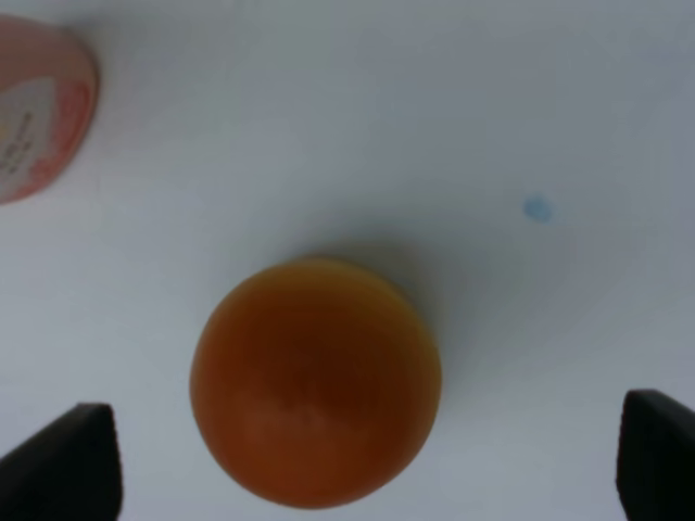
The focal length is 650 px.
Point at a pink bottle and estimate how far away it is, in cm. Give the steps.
Position in the image: (47, 70)
Edges: (48, 26), (48, 183)
Span in pixels = 183 - 26 = 157 px
Actual span ~ 4.5 cm
Distance from the camera = focal length * actual span / span in pixels = 650 * 4.5 / 157 = 18.6 cm
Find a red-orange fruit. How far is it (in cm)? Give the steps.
Position in the image: (317, 371)
Edges: (217, 461), (409, 307)
Span in pixels = sqrt((409 - 217)**2 + (461 - 307)**2) = 246 px
Actual span ~ 6.5 cm
Distance from the camera = focal length * actual span / span in pixels = 650 * 6.5 / 246 = 17.2 cm
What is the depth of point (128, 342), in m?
0.217
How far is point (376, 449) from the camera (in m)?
0.160
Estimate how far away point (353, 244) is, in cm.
20.2
